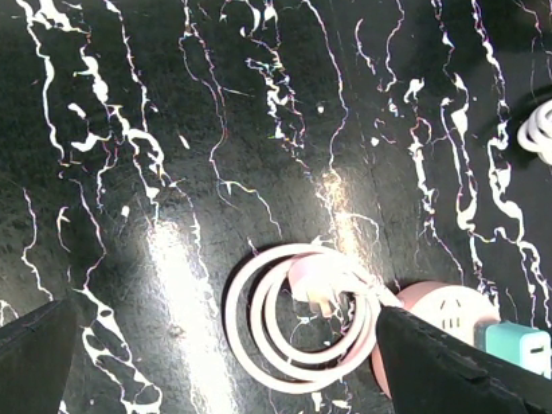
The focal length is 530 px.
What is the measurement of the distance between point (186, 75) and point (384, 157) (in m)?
0.158

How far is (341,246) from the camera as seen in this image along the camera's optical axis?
1.264ft

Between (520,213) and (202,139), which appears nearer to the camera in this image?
(202,139)

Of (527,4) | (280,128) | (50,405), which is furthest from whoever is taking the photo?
(527,4)

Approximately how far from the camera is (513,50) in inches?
17.76

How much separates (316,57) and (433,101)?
0.336 feet

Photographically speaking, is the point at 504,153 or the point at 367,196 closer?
the point at 367,196

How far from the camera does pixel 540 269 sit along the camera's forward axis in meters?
0.458

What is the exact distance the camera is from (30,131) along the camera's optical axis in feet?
1.008

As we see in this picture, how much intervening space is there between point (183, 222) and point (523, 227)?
0.288 meters

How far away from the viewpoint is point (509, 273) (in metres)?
0.445

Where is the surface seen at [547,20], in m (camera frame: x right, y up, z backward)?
(0.224, 0.154, -0.465)

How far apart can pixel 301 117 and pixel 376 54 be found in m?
0.078

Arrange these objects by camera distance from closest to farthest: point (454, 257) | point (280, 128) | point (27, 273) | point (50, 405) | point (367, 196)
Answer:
point (50, 405)
point (27, 273)
point (280, 128)
point (367, 196)
point (454, 257)

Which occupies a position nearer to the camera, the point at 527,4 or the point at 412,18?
the point at 412,18

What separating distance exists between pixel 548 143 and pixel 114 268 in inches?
13.26

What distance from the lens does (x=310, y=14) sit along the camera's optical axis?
1.252 feet

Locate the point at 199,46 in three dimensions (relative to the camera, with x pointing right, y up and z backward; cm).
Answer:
(-5.1, 10.5, -35.0)

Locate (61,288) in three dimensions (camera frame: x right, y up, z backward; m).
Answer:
(-0.132, -0.050, -0.310)

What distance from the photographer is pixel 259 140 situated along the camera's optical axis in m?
0.364

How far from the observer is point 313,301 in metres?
0.354

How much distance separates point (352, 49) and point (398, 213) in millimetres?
125

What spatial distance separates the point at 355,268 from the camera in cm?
37.1
